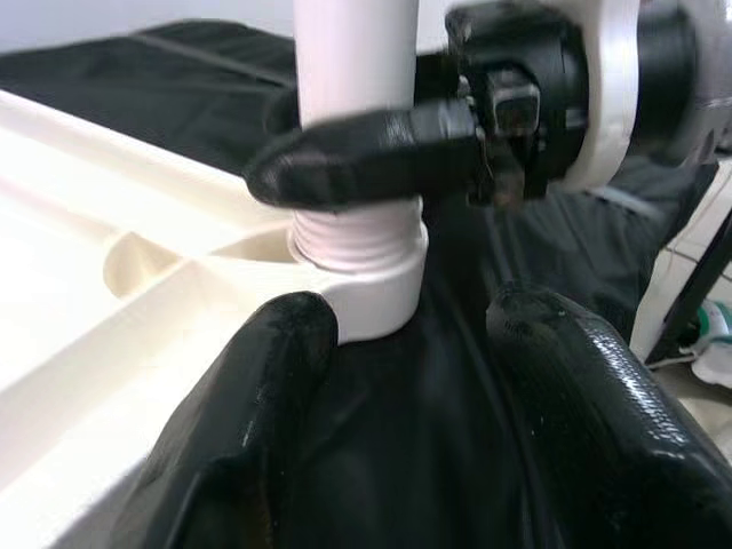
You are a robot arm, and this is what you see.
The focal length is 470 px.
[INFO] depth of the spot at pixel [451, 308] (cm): 20
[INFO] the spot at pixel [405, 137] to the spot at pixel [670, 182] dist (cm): 26
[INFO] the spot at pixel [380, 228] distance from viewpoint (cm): 15
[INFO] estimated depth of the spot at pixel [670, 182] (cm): 29
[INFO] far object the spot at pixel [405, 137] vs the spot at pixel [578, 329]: spot at pixel [405, 137]
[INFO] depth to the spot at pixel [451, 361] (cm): 18
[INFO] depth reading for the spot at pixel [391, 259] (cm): 16
